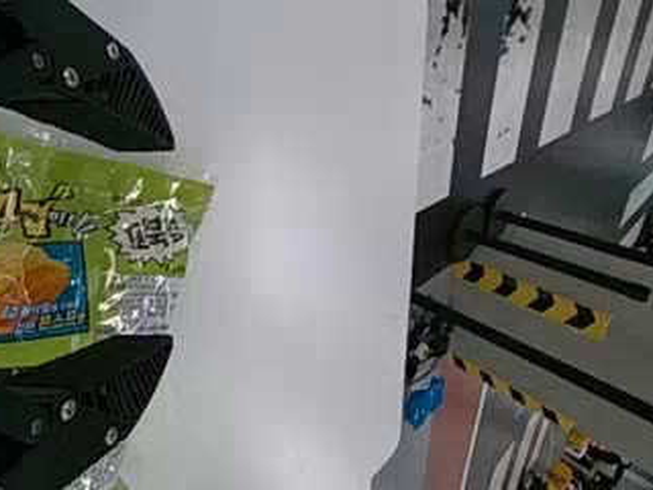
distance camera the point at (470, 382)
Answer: 145 in, roughly.
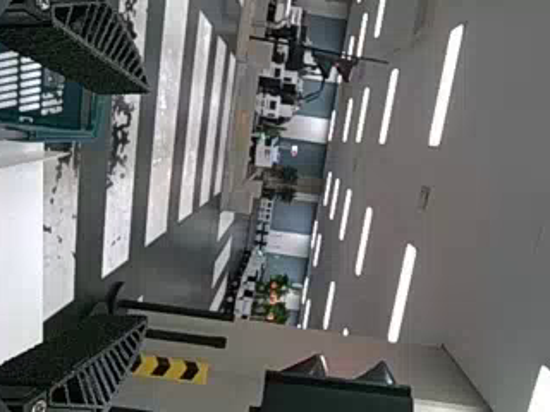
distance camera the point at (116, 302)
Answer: 109 in, roughly.
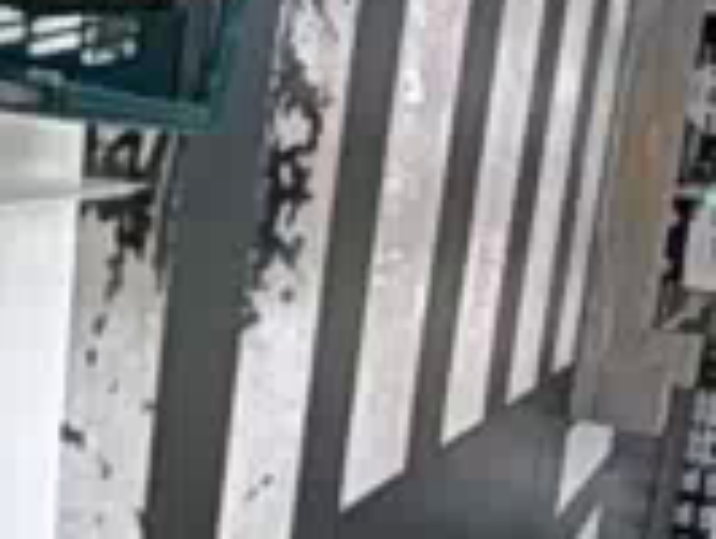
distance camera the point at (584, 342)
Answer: 261 in, roughly.
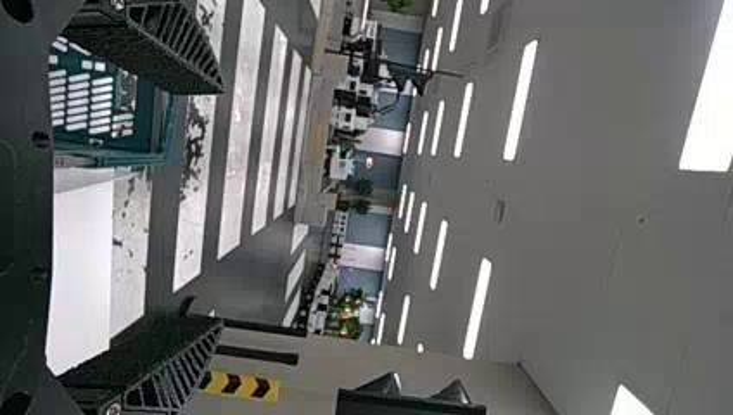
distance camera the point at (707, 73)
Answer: 70 in, roughly.
